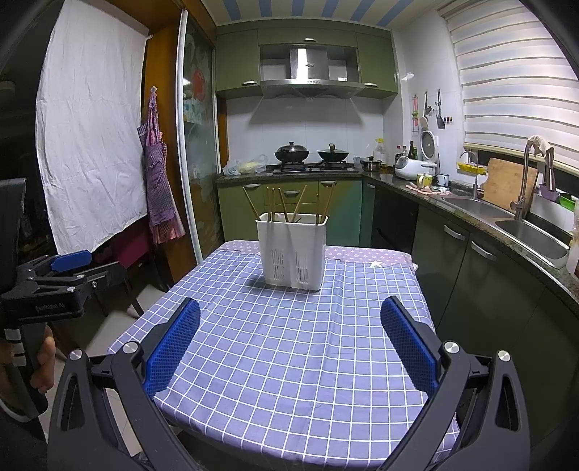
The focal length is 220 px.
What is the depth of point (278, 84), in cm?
159.0
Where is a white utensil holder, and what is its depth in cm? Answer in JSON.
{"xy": [292, 249], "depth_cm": 45.7}
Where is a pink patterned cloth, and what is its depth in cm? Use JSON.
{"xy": [346, 254], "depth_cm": 63.4}
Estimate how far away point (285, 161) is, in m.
1.97
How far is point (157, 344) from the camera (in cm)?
7.2
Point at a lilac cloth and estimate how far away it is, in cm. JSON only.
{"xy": [286, 378], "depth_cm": 28.4}
